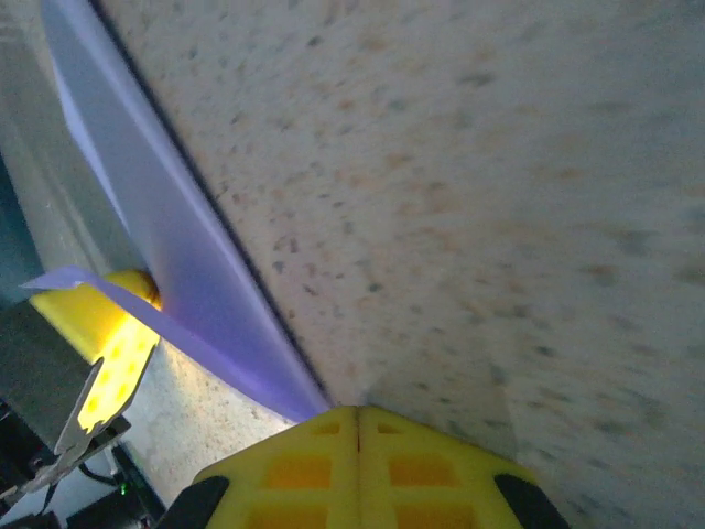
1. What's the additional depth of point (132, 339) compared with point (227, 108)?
0.08 meters
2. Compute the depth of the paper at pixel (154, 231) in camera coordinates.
0.16 meters
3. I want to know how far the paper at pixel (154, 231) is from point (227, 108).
0.08 meters
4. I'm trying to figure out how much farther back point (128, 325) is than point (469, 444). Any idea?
0.10 meters
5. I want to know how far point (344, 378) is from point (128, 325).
0.12 meters
